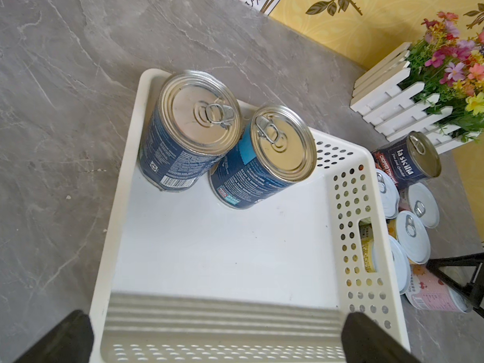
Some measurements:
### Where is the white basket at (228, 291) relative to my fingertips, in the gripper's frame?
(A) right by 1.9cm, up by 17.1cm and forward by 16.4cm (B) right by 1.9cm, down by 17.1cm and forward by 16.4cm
B

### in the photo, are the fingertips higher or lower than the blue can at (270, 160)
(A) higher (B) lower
B

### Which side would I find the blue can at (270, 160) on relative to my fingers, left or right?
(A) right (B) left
A

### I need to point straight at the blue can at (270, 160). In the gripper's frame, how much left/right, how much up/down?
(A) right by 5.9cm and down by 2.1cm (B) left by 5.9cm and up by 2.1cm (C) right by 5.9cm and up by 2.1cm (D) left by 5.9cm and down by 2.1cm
A

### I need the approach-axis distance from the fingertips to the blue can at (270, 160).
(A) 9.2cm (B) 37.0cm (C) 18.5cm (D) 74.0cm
C

